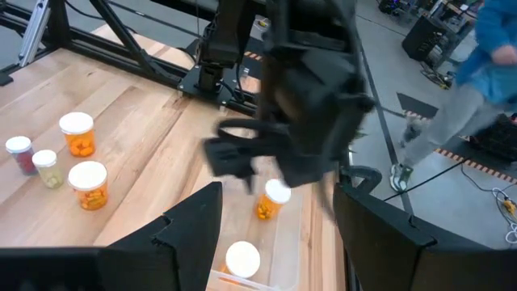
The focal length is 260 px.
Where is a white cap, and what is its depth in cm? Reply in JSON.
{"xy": [243, 255], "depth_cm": 34.2}
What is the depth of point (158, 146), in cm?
50.9
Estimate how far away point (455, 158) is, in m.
2.502
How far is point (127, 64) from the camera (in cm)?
62.5
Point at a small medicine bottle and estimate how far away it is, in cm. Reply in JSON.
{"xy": [45, 157], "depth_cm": 36.1}
